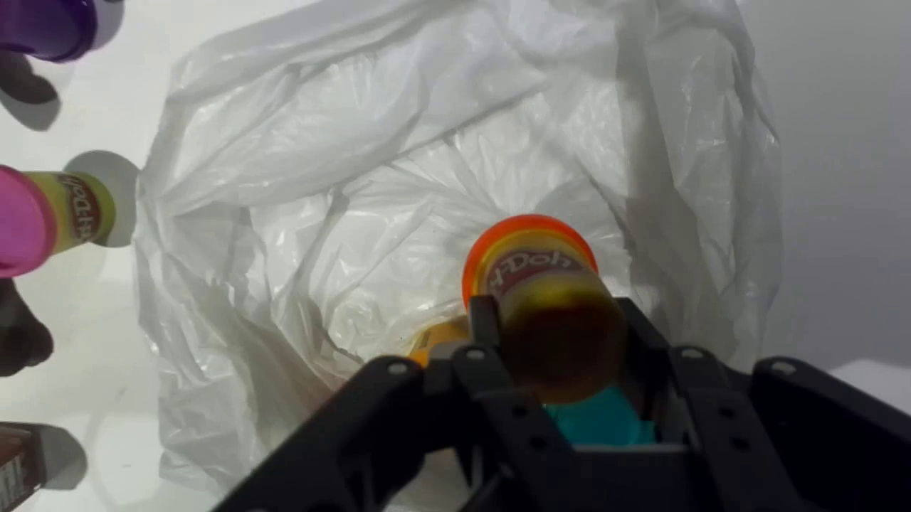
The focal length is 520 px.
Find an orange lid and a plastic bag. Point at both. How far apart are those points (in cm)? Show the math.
Orange lid: at (523, 222), depth ≈ 19.6 cm
Plastic bag: at (381, 123), depth ≈ 23.1 cm
Difference in the image plane ≈ 7.5 cm
Depth difference = 23.1 - 19.6 = 3.5 cm
Total distance = √(difference in the image plane² + depth difference²) = √(7.5² + 3.5²) = 8.3 cm
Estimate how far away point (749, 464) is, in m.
0.08
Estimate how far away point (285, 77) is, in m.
0.22
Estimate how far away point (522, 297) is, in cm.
14.8
